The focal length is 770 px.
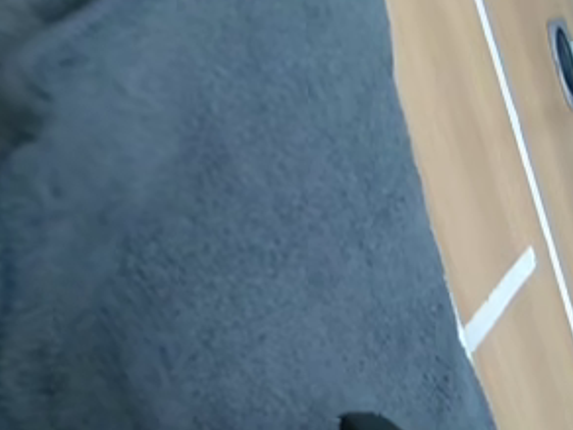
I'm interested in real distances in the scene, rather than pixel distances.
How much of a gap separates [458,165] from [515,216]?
0.058 meters

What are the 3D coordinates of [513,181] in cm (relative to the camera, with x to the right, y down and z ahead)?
(10.2, -1.5, 36.2)

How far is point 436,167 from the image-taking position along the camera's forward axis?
293mm

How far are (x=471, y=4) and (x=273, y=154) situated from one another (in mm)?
234

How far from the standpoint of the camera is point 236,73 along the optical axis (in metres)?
0.149

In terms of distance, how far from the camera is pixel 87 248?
118 millimetres

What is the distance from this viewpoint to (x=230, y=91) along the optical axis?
14.7 centimetres

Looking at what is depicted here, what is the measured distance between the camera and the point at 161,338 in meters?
0.124

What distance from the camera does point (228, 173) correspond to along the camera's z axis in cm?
14.4

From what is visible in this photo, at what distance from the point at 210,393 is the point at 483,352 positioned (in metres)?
0.195

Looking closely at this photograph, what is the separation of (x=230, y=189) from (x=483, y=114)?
22.5 centimetres

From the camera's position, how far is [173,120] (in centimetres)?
13.3

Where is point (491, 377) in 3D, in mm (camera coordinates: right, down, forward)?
(79, 64, 304)

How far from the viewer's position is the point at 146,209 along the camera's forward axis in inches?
5.00

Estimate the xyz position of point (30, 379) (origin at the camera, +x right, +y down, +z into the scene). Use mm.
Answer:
(-36, 23, 103)

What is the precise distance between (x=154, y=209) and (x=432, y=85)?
19.9cm

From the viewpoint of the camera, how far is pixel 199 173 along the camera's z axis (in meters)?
0.137
